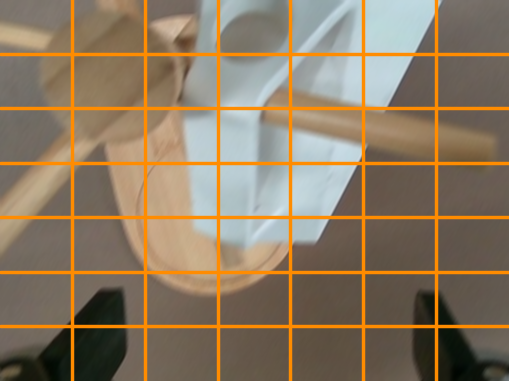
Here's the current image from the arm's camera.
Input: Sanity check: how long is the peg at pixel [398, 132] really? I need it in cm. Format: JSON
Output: {"answer_cm": 5.4}
